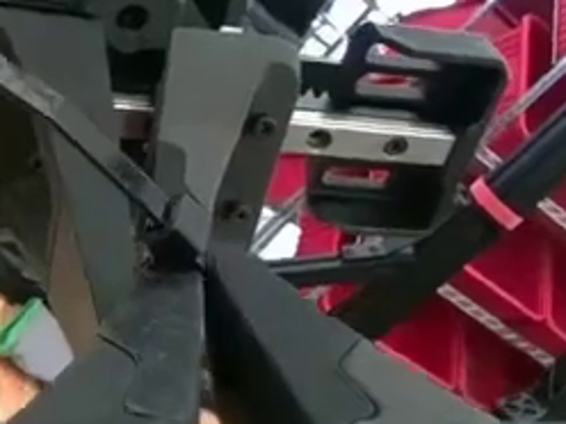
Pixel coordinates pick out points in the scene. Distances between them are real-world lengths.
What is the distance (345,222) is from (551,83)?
2142 millimetres

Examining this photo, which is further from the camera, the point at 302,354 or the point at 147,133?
the point at 147,133

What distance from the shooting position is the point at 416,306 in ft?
2.325

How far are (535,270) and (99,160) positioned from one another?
244.7cm

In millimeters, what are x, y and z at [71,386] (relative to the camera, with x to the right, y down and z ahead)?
(-18, 15, 63)

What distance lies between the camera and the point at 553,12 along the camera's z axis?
2292mm

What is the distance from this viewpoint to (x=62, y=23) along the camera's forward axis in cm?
13.8

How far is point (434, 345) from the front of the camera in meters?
2.335

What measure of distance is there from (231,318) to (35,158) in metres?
0.082

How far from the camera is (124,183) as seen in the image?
0.124m

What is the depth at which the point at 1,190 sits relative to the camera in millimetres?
155

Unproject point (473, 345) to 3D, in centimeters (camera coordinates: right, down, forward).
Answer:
(54.3, 38.8, 236.5)

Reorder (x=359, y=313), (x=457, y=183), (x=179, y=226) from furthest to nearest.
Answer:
(x=359, y=313), (x=457, y=183), (x=179, y=226)

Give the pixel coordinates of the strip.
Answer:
[37,99]

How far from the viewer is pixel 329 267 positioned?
0.670m

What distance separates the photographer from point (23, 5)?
14.4 cm

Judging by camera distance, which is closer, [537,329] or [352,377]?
[352,377]

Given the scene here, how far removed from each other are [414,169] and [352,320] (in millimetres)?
525
